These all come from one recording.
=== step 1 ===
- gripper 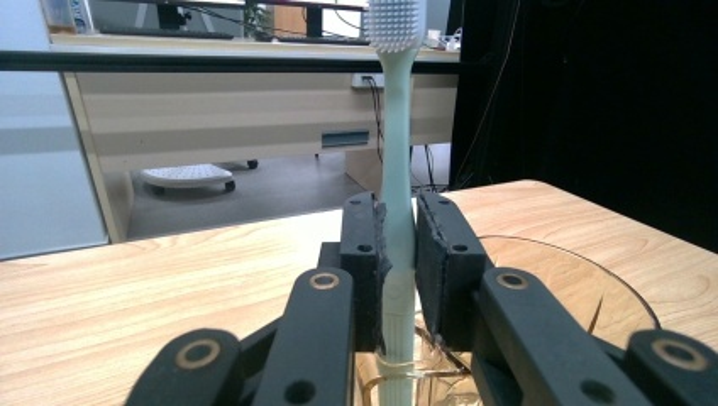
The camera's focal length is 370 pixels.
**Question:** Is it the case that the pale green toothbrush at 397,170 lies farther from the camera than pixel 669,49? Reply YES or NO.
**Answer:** NO

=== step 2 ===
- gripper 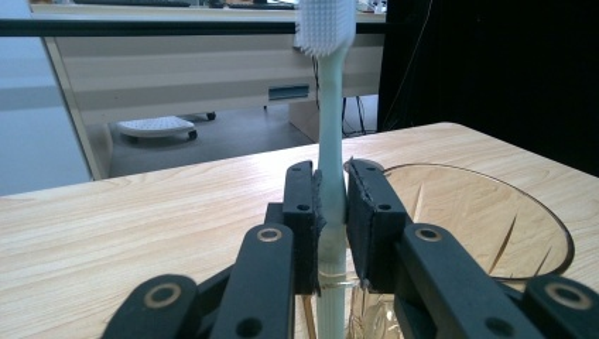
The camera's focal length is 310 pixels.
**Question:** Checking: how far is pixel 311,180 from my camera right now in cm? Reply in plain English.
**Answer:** It's roughly 9.5 centimeters from the lens.

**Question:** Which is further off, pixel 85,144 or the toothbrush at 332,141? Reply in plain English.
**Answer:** Pixel 85,144 is further away.

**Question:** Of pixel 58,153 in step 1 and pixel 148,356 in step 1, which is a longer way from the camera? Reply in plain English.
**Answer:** Probably pixel 58,153 in step 1.

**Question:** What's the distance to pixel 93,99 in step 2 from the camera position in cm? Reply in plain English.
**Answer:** About 117.8 centimeters from the camera.

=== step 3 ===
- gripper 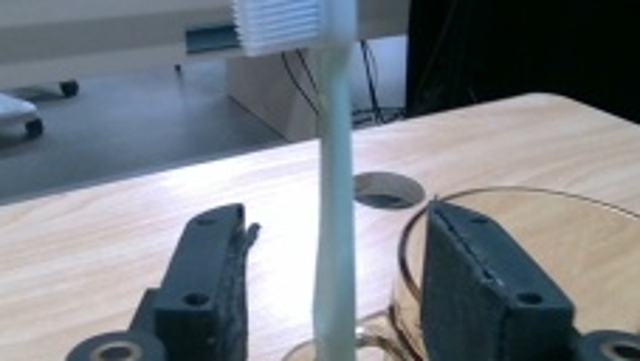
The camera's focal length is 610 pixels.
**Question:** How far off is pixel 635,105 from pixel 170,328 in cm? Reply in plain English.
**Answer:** approx 148.2 centimeters

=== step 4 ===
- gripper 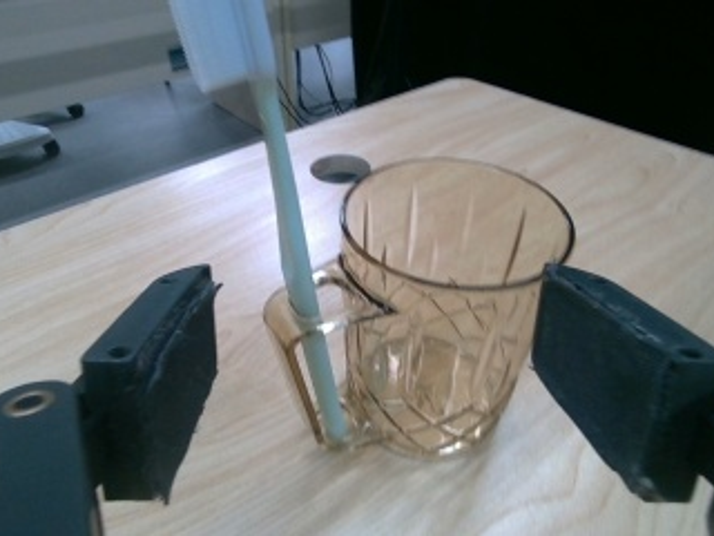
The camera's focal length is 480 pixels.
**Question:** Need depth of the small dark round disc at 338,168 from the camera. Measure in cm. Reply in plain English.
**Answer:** I'd estimate 40.2 centimeters.

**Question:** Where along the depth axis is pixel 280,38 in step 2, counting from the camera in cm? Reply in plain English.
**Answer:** Roughly 136.2 centimeters.

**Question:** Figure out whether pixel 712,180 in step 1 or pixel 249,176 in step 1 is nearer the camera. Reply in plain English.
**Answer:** pixel 712,180 in step 1

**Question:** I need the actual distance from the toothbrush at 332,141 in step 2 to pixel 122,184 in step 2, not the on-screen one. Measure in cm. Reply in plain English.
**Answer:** approx 30.0 centimeters

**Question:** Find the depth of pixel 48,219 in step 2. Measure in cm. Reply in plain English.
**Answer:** I'd say 26.6 centimeters.

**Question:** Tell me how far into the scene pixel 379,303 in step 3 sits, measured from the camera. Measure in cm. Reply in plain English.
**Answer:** Roughly 29.3 centimeters from the viewpoint.

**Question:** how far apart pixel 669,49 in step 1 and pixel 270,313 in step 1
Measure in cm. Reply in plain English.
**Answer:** They're about 132.0 centimeters apart.

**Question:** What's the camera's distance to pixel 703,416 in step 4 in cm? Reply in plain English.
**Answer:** It's about 7.0 centimeters away.

